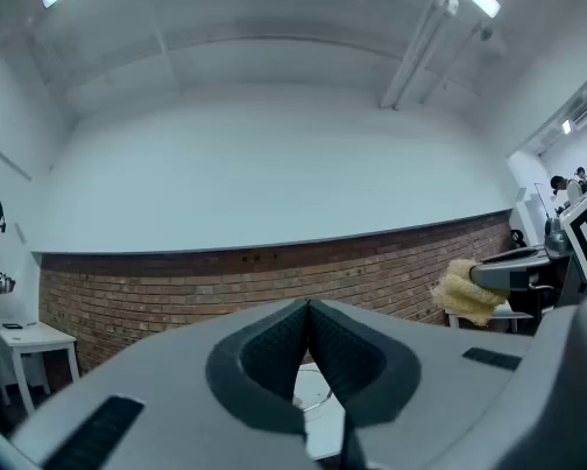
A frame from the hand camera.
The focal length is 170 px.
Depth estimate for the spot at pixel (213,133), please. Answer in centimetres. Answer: 117 cm
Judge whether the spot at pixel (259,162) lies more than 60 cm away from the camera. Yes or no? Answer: yes
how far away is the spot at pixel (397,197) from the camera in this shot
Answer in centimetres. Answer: 116 cm
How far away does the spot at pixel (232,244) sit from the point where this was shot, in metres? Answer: 0.96 m
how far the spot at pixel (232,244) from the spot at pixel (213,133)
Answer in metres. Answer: 0.89 m
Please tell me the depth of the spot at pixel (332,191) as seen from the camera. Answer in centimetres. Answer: 112 cm
